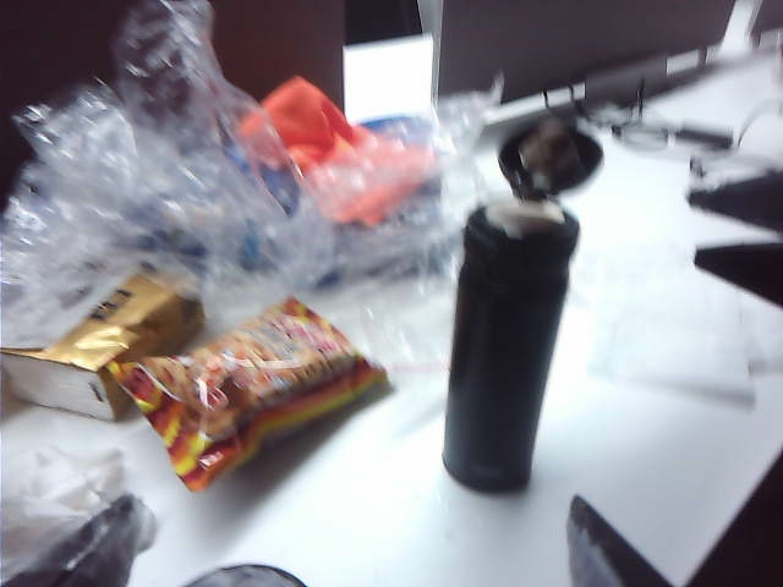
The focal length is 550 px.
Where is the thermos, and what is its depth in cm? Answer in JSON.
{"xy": [508, 344], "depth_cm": 30.8}
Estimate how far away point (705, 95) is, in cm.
125.6
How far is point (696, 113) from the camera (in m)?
1.145
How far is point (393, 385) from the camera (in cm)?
47.3
